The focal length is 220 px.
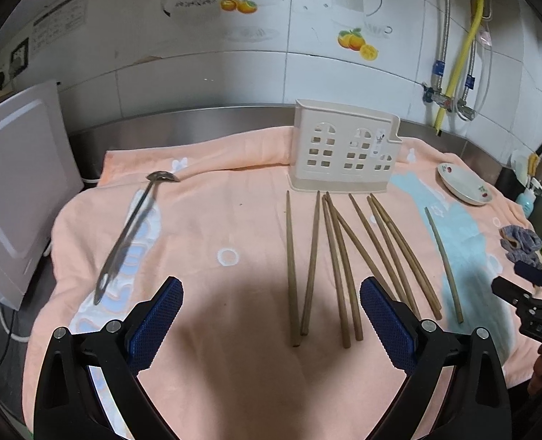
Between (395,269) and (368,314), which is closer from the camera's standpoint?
(368,314)

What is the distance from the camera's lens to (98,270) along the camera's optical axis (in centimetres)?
20.9

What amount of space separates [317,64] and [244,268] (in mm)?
389

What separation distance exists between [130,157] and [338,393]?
483mm

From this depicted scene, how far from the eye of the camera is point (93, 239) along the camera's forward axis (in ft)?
0.75

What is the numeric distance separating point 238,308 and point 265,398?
0.09m

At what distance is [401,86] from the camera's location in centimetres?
38.9

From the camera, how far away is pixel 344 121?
0.28 meters

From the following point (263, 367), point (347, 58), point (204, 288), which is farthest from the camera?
point (347, 58)

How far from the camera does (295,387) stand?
0.489 feet

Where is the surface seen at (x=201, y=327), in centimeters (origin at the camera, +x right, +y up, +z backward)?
(-6.6, -10.2, -18.6)

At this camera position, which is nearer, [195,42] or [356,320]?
[356,320]

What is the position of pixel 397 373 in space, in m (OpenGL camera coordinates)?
(0.123, -0.151, -0.151)

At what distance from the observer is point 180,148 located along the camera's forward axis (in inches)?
15.12

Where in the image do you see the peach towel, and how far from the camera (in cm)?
[205, 236], 27.5 cm

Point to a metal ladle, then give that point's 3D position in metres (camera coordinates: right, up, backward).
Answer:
[124,233], at (-0.193, -0.018, -0.246)

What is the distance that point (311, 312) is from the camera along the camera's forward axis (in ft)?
0.68

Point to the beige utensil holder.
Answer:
(344,153)

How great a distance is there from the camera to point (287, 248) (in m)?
0.27

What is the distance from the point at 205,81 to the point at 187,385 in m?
0.45
